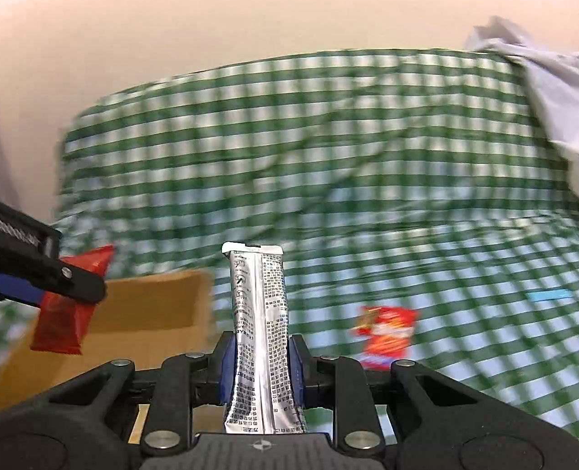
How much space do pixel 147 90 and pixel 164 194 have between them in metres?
0.263

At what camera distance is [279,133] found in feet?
2.339

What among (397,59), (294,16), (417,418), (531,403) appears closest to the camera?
(417,418)

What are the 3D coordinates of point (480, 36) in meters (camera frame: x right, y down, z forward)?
(0.564, -0.585, 0.748)

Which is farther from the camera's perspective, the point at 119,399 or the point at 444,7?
the point at 444,7

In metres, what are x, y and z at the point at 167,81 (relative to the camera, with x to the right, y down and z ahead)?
(-0.280, -0.371, 0.713)

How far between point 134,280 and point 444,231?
643mm

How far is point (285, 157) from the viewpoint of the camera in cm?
71.9

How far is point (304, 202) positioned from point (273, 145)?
14.0cm

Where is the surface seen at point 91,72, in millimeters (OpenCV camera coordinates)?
(-554, -484, 775)

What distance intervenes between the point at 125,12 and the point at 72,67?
0.228 m

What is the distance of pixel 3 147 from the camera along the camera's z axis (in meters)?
0.829

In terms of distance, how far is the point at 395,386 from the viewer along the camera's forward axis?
8.4 centimetres

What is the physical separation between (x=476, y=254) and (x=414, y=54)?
1.574 ft

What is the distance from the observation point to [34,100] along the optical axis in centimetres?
78.6

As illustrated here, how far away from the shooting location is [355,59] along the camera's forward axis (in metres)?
0.691

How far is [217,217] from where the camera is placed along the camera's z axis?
73.8 cm

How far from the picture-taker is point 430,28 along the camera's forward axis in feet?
2.508

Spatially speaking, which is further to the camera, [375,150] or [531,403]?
[375,150]

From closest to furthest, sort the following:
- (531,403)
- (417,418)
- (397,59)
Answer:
1. (417,418)
2. (531,403)
3. (397,59)

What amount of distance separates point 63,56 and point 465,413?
113.7cm

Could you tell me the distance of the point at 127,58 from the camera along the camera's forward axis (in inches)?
30.32

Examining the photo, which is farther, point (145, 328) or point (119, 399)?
point (145, 328)
